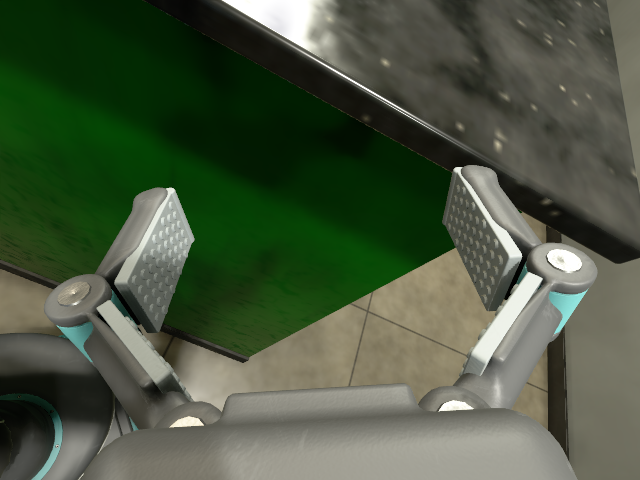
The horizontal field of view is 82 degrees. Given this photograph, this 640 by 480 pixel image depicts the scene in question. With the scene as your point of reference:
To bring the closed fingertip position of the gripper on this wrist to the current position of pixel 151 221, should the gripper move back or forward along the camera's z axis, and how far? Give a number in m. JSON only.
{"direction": "back", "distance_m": 0.021}

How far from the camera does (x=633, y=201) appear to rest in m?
0.20

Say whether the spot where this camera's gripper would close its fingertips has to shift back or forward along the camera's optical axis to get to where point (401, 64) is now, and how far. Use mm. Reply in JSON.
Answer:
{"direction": "forward", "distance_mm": 33}

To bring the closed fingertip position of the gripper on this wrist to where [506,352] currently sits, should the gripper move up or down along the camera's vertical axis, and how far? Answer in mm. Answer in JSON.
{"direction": "down", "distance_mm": 36}

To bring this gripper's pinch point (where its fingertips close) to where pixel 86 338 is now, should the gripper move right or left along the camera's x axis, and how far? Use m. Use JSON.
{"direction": "left", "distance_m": 0.058}

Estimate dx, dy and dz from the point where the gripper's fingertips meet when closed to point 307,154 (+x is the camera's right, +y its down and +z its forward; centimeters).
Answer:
(-0.8, -5.0, 13.6)

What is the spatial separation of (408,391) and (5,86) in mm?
408

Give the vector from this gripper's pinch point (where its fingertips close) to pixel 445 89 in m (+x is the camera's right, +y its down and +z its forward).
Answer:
(0.061, -0.058, 0.038)

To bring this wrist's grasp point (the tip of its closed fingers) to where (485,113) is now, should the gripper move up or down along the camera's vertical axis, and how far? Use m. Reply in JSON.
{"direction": "up", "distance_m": 0.048}

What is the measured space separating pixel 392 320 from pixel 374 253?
1.12 meters

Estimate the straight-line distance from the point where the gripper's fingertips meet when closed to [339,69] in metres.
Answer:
0.06

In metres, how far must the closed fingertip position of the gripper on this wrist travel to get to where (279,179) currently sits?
0.18

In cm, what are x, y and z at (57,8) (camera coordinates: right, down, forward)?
(-16.3, -14.3, 22.7)

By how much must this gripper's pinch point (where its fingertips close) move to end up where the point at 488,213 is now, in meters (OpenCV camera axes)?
(0.051, 0.006, -0.029)

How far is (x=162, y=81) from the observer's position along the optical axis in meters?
0.25

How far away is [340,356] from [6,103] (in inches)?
45.36

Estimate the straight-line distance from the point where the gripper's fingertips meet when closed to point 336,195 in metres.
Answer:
0.17

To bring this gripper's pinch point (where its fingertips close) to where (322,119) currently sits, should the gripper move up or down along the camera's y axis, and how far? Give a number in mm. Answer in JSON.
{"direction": "up", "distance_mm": 65}

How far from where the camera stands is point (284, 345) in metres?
1.23

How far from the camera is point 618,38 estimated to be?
2.12m
